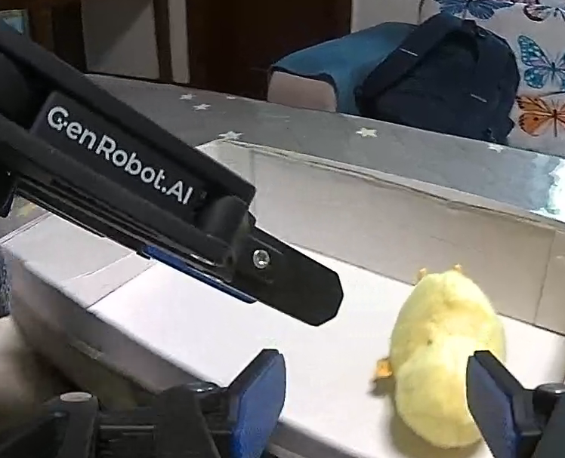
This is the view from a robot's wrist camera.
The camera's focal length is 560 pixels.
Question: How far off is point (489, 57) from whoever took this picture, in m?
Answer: 1.324 meters.

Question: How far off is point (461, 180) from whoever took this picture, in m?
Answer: 0.476 meters.

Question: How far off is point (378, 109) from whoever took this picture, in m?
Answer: 1.373 meters.

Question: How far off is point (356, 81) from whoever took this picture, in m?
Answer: 1.393 meters.

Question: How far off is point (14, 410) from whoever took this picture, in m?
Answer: 0.263 meters.

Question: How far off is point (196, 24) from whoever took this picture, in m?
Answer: 2.501 meters.

